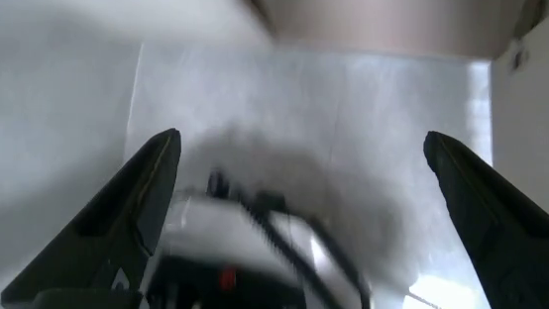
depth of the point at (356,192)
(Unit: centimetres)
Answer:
Approximately 70.5cm
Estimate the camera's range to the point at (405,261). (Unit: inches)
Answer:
Approximately 26.4in
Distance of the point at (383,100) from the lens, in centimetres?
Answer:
Approximately 69.0cm
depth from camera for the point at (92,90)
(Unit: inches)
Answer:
Approximately 30.6in
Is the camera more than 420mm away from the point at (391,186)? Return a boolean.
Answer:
True
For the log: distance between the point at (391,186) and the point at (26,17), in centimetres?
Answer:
Approximately 77.8cm
